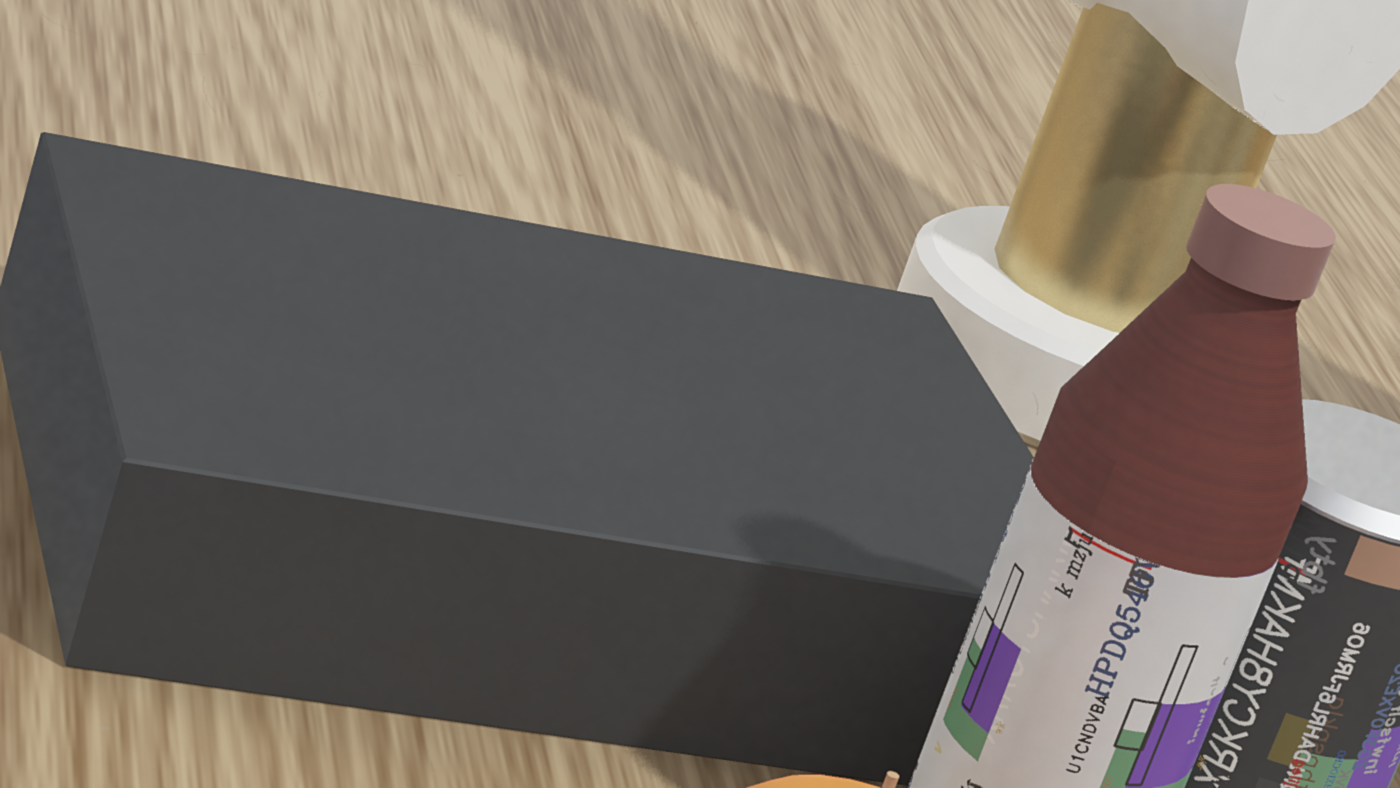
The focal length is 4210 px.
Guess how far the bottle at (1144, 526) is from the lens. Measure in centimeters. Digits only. 91.9
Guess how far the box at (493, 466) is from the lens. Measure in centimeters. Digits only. 99.5
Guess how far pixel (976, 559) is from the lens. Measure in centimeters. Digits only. 103.1
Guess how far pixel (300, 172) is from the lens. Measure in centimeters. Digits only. 126.7
